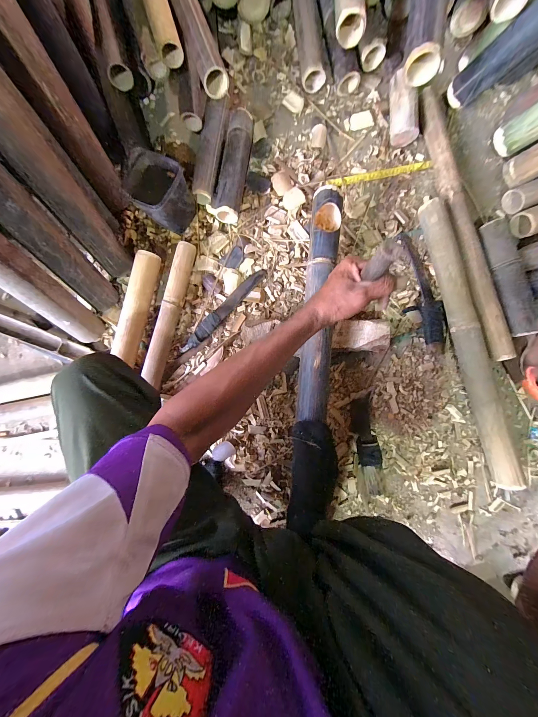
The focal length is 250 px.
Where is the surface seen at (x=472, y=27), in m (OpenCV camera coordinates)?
(0.478, -0.778, 0.593)

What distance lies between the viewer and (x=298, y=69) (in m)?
0.633

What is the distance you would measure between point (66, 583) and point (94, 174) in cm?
72.7

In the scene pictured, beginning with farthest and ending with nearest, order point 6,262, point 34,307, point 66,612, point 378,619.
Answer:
1. point 34,307
2. point 6,262
3. point 378,619
4. point 66,612

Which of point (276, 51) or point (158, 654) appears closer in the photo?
point (158, 654)

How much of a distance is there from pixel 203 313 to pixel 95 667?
58.1 cm

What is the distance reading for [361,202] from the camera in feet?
2.062

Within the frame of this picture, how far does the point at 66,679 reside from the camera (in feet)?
0.379

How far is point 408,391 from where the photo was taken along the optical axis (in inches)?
23.83

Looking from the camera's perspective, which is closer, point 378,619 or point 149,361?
point 378,619

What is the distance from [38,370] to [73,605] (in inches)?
28.86

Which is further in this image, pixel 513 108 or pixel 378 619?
pixel 513 108

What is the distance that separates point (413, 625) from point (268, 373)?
254mm

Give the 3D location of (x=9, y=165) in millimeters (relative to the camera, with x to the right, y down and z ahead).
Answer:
(-405, -301, 394)

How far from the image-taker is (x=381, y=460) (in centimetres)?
56.9

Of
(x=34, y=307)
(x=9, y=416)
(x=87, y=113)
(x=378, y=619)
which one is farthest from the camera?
(x=9, y=416)

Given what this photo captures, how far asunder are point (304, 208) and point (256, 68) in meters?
0.396

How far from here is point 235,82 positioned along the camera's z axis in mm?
654

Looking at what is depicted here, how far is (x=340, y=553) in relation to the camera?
0.262 meters

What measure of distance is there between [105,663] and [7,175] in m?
0.604

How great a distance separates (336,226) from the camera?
551 mm

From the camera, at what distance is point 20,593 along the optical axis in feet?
0.433

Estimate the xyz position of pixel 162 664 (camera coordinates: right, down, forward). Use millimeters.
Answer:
(-62, 179, 147)
